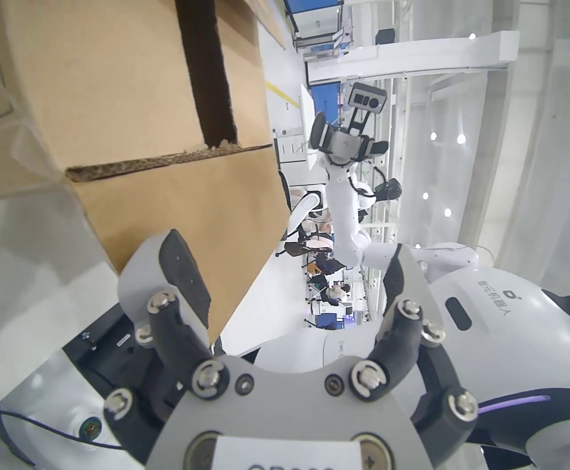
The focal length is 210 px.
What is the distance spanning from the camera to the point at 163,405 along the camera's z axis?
6.7 centimetres

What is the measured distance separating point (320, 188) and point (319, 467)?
218.4 cm

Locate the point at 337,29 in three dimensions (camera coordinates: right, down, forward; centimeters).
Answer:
(100.5, -442.6, 430.3)

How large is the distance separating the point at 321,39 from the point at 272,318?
589.0cm

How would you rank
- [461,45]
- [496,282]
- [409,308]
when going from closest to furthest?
[409,308] → [496,282] → [461,45]

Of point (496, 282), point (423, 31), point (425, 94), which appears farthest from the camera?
point (425, 94)

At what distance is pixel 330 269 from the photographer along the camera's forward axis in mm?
4648

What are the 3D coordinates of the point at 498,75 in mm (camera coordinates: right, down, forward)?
(3753, -2897, 3389)

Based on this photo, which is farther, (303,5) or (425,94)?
(425,94)

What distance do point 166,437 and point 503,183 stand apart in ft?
19.454

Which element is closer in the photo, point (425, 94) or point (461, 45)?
point (461, 45)

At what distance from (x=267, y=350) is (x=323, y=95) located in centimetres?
679.8

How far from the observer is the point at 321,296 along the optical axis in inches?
198.64

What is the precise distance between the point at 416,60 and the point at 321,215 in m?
4.531

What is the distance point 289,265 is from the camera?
3.793 meters

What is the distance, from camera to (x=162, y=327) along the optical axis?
71 mm

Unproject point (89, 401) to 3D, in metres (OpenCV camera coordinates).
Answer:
(-0.418, 0.343, 0.399)

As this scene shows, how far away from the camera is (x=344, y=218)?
58.0 cm

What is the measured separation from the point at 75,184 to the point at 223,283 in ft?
0.386

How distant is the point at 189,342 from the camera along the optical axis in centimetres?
7.1

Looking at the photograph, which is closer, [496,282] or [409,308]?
[409,308]

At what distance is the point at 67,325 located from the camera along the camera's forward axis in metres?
0.200

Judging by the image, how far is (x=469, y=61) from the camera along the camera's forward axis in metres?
3.455
